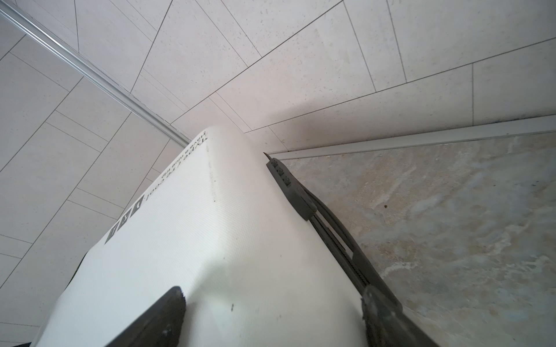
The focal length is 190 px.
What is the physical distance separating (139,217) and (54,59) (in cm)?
65.2

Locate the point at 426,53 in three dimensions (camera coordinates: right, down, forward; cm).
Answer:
(18.2, -14.3, 22.4)

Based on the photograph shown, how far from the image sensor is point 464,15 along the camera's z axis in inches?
7.43

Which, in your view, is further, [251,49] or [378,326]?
[251,49]

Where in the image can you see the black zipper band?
(334,234)

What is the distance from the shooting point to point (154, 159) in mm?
690

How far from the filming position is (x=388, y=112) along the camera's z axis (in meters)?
0.306

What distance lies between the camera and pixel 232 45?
0.322 m

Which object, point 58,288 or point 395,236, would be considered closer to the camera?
point 395,236

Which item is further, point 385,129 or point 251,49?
point 385,129

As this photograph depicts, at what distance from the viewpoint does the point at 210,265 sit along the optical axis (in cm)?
9.2

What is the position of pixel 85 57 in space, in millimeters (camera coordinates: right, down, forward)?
(-494, -331, 532)

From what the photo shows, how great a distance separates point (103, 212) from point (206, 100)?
468 millimetres

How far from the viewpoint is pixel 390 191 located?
0.279 meters

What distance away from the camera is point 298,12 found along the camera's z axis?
0.798 feet

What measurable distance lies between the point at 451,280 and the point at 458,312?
0.026m

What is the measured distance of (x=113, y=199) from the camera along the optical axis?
2.045ft

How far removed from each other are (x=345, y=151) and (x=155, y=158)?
0.630 m
